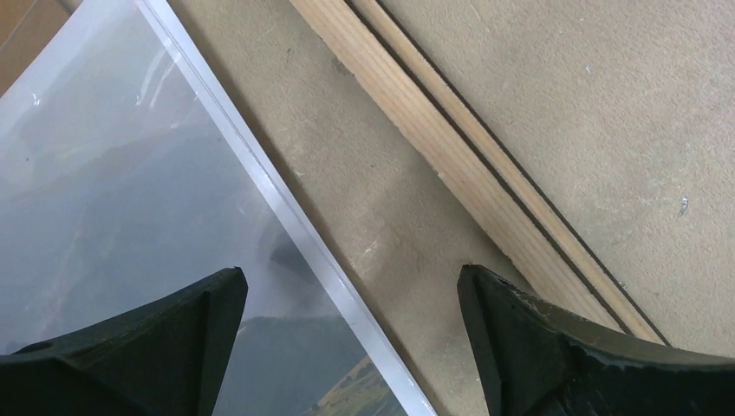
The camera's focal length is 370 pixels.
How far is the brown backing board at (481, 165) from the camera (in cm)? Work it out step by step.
Real size ~ 2.5 cm
Endpoints: (451, 192), (502, 148)
Apparent size = sqrt((502 - 451)**2 + (192 - 148)**2) = 67 px
Depth = focal length * real size / apparent size = 370 * 2.5 / 67 = 13.8 cm
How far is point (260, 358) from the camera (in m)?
0.179
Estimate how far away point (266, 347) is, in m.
0.177
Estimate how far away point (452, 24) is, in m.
0.135
